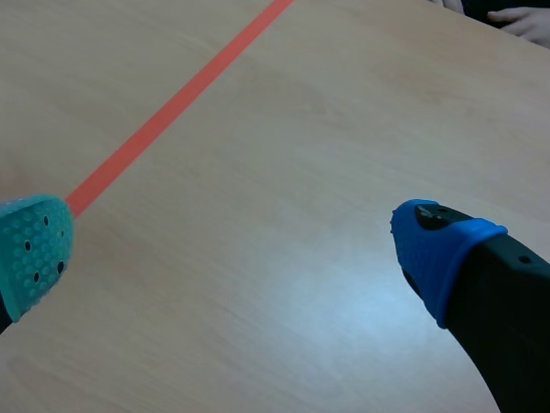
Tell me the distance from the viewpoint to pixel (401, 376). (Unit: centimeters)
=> 28.7 cm
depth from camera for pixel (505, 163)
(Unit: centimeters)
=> 40.9 cm
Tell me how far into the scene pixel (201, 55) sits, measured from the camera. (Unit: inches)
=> 17.1 in
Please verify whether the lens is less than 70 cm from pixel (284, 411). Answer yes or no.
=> yes
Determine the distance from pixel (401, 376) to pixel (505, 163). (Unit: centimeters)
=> 25.6 cm
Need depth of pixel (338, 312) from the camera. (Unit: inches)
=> 12.0 in
